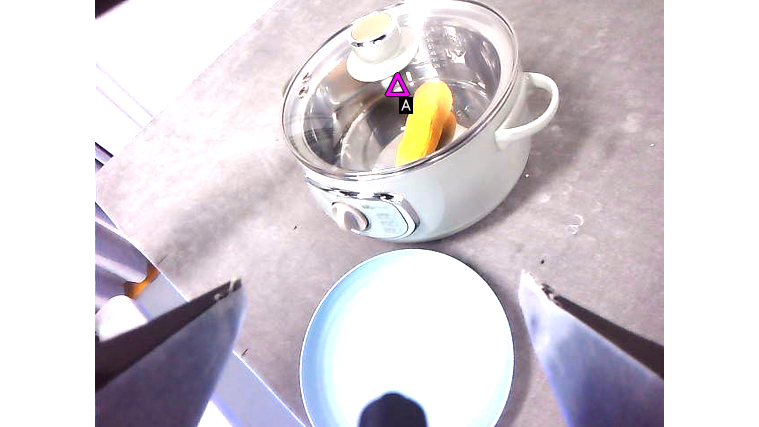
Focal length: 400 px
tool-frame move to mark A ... right: 1.5 cm, up: 4.0 cm, forward: 40.2 cm
